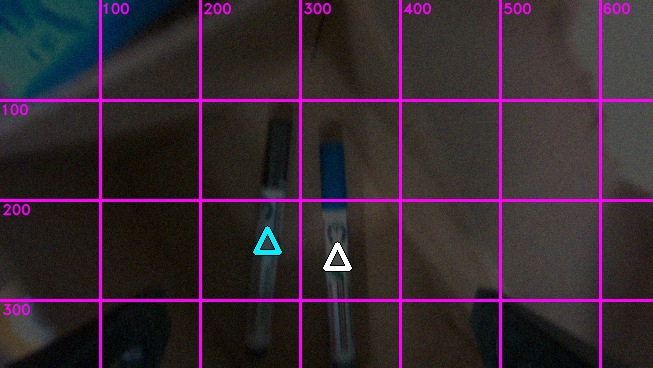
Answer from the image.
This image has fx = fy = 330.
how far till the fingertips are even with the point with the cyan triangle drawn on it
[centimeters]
Approximately 8.8 centimeters.
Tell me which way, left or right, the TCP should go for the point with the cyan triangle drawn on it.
Left for the point with the cyan triangle drawn on it.
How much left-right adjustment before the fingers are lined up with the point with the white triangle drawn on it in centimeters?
0.8 centimeters right, more or less.
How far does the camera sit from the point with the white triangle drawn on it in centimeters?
19.5 centimeters from the camera.
